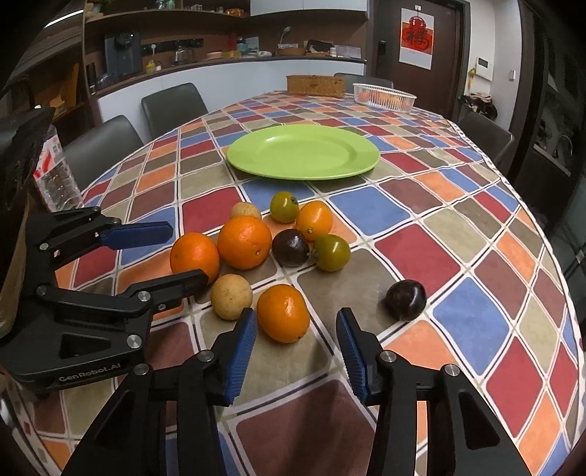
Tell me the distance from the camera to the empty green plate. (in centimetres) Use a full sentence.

The scene depth at the empty green plate is 31.8 centimeters.

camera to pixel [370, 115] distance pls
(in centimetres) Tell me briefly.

In camera coordinates, pixel [370, 115] has a depth of 55.0 centimeters.

